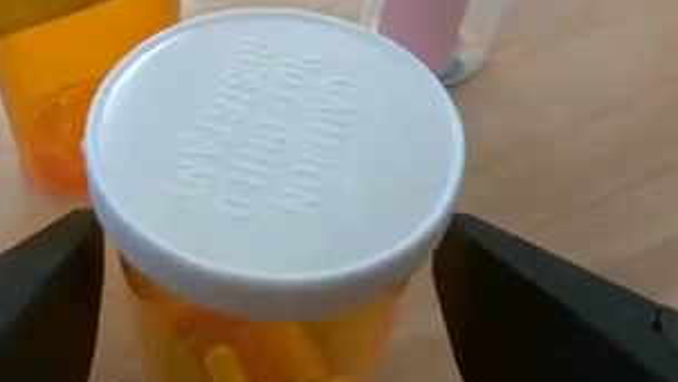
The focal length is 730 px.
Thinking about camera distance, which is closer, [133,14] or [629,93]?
[133,14]

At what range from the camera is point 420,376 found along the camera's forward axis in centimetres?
14.8

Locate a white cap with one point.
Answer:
(270, 239)

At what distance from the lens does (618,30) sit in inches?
8.71

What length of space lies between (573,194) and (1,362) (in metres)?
0.142

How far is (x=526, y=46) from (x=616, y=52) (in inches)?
0.97

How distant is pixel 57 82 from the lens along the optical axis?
0.132m

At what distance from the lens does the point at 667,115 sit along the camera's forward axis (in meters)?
0.198

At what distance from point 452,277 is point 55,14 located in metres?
0.078

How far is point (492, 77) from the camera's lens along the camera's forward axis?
0.202m

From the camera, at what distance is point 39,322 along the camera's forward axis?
2.85 inches

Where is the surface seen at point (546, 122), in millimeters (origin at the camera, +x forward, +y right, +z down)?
(192, 51, -18)

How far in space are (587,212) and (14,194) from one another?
0.129 meters

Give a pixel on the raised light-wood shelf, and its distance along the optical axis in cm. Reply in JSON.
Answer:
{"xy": [663, 135], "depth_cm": 19.3}

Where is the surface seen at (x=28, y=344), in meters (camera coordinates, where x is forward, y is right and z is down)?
(0.069, -0.030, 0.015)

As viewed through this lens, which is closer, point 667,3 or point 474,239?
point 474,239

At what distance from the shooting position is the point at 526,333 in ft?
0.292

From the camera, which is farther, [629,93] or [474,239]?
[629,93]

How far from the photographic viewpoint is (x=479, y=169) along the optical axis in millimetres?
179
